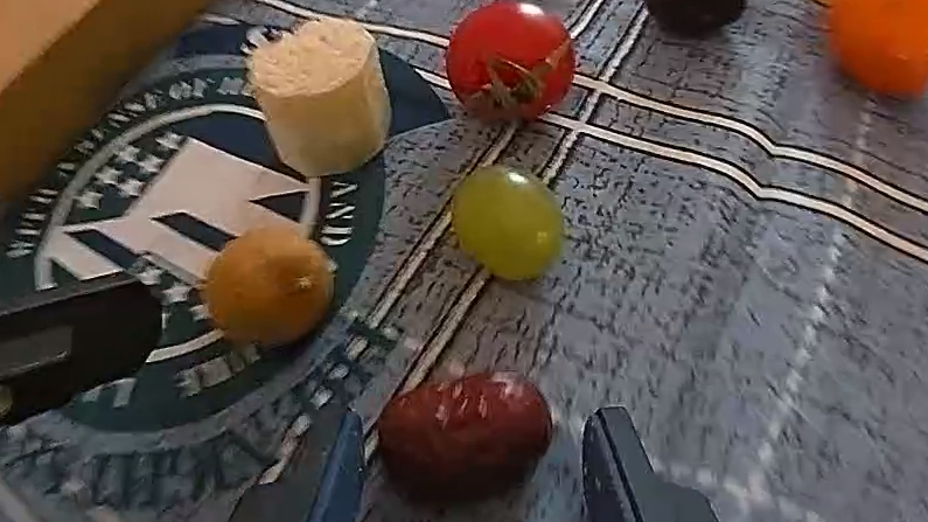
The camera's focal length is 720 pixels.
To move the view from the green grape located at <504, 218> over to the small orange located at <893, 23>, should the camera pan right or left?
right
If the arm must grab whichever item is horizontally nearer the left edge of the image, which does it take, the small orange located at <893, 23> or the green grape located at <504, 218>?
the green grape
